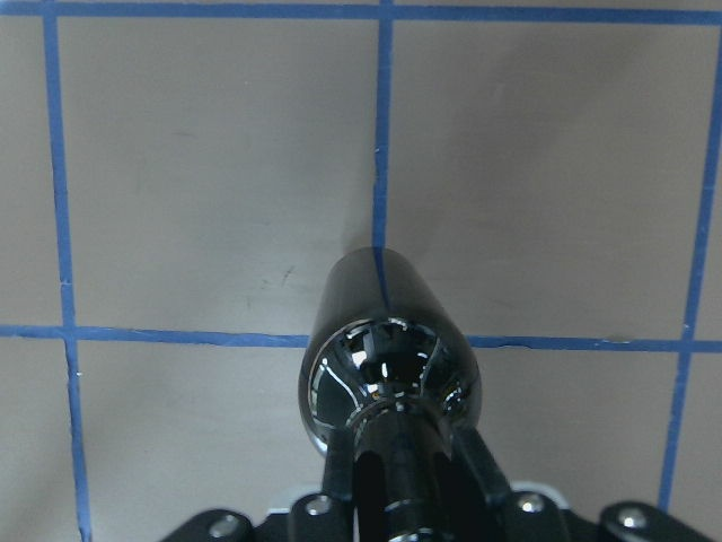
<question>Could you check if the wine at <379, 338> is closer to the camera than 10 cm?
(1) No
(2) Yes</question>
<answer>(1)</answer>
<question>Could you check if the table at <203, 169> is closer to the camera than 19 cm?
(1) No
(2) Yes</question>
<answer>(1)</answer>
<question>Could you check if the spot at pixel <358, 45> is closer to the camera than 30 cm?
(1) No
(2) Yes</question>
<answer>(1)</answer>
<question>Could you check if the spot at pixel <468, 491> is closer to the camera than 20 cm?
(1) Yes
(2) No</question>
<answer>(1)</answer>
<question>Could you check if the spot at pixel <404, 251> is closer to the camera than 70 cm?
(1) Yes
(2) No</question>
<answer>(1)</answer>
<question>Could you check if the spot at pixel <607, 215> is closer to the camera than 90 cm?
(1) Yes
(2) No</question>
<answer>(1)</answer>
